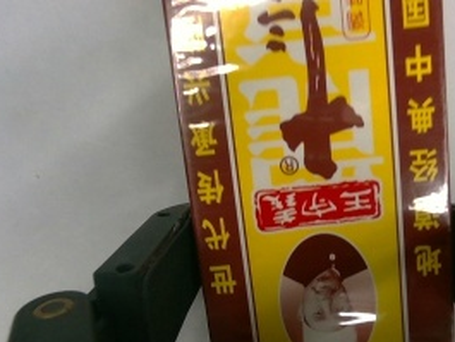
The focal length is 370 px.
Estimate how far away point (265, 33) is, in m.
0.069
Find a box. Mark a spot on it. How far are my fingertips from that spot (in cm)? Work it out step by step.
Where the fingertips would meet: pixel (320, 227), depth ≈ 11.2 cm
Box: pixel (321, 207), depth ≈ 8.2 cm
Forward = object depth − fingertip depth = 8.2 − 11.2 = -3.0 cm
Right of the fingertips ≈ -0.3 cm
Down from the fingertips ≈ -0.6 cm
Total distance = √(forward² + right² + down²) = √((-3.0)² + (-0.3)² + (-0.6)²) = 3.1 cm
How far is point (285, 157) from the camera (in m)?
0.072
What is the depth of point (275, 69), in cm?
7.0
